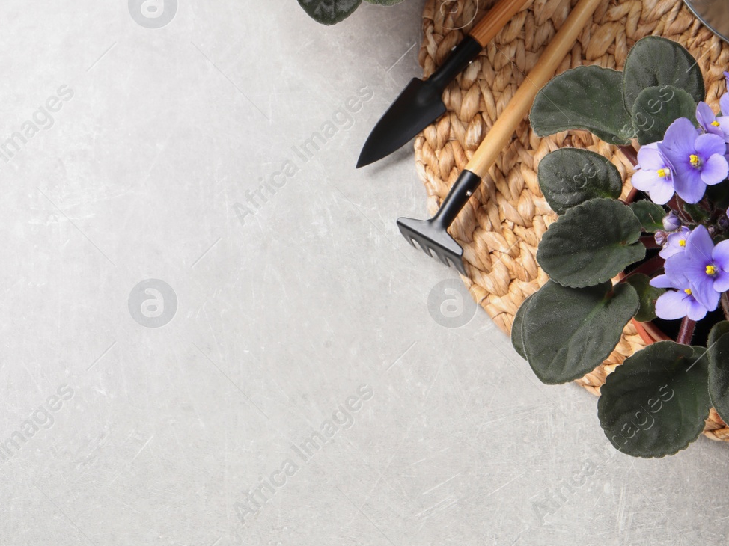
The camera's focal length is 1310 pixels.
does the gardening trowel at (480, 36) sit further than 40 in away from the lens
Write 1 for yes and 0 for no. 0
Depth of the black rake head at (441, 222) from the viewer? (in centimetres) The depth is 67.1 cm.
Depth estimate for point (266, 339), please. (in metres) Around 0.717 m.
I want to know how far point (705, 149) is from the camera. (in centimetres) Looks like 47.0 cm.
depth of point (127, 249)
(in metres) Approximately 0.729 m.
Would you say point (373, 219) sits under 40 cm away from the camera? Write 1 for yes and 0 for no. 0
